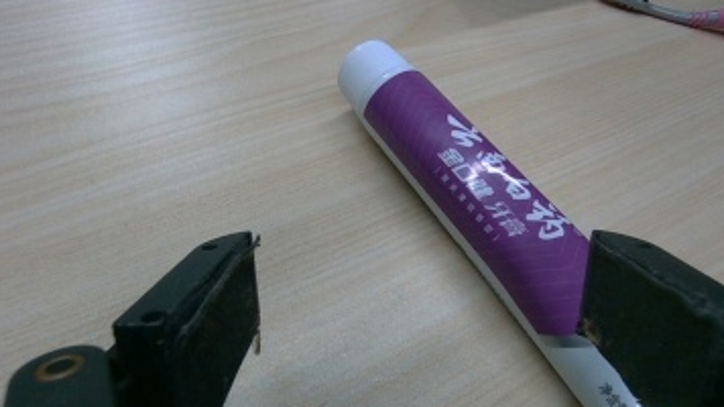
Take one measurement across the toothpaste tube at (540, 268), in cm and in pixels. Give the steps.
Physical size ≈ 3.0 cm
Edge pixels: (505, 299), (581, 234)
Size in pixels = √((581 − 505)² + (299 − 234)²) = 100 px
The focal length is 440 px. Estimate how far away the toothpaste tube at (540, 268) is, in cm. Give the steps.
Distance = focal length × physical size ÷ size in pixels = 440 × 3.0 ÷ 100 = 13.2 cm
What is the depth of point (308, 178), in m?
0.166
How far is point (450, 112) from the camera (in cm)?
15.7
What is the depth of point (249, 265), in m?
0.091
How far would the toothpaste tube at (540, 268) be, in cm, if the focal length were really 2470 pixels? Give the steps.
Distance = focal length × physical size ÷ size in pixels = 2470 × 3.0 ÷ 100 = 74.1 cm
